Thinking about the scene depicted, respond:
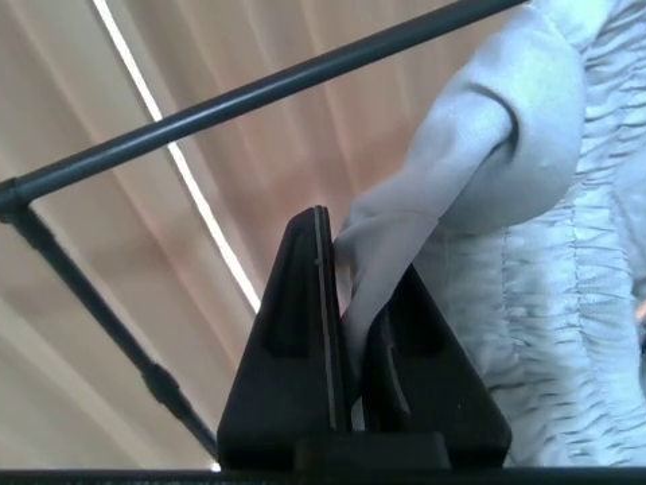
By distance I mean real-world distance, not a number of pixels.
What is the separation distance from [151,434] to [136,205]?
63.7cm

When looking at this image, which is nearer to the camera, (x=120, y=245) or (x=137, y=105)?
(x=137, y=105)

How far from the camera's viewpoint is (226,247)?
75.1cm

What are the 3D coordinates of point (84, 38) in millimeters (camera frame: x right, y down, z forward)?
(-298, -255, 530)

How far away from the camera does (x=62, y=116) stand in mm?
595

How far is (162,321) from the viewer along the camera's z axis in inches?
33.67

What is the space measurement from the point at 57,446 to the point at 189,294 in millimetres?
540

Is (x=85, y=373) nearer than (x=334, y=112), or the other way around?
(x=334, y=112)

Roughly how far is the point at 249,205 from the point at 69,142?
11.01 inches

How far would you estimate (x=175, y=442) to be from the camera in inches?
43.48

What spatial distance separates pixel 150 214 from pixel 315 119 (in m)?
0.321

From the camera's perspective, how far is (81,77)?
1.853 ft

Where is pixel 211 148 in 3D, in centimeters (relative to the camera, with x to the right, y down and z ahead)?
(-16.5, -13.9, 64.5)

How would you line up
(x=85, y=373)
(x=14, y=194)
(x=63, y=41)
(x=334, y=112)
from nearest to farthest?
(x=14, y=194), (x=63, y=41), (x=334, y=112), (x=85, y=373)

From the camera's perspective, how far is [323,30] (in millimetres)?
597

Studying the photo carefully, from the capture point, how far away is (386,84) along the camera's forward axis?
2.153ft

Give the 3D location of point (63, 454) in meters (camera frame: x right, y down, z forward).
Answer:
(-0.622, 0.510, 1.018)

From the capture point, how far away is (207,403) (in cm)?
104.0

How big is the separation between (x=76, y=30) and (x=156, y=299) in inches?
18.80

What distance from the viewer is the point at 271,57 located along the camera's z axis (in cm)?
59.2

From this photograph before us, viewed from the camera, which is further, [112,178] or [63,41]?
[112,178]

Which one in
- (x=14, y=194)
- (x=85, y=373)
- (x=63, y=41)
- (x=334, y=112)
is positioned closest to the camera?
(x=14, y=194)

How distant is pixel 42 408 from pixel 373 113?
0.917m
